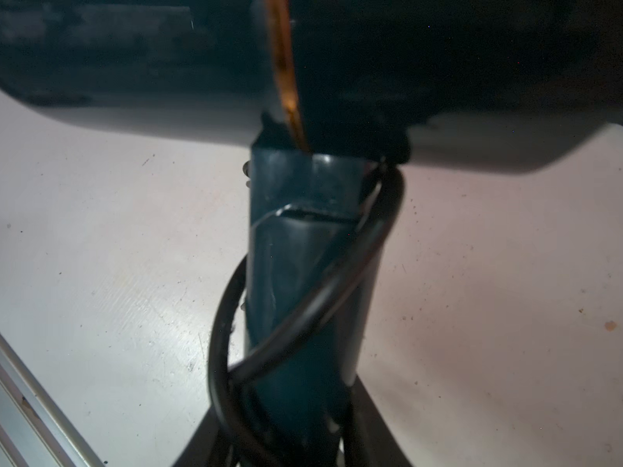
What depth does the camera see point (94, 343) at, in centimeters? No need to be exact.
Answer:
23 centimeters
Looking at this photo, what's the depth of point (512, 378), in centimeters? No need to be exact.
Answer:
21 centimeters
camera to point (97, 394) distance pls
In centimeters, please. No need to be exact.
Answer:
22 centimeters
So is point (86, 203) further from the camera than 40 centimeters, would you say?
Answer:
no
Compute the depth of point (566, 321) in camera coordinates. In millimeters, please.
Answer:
213 millimeters
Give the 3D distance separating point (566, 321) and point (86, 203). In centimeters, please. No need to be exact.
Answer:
45 centimeters
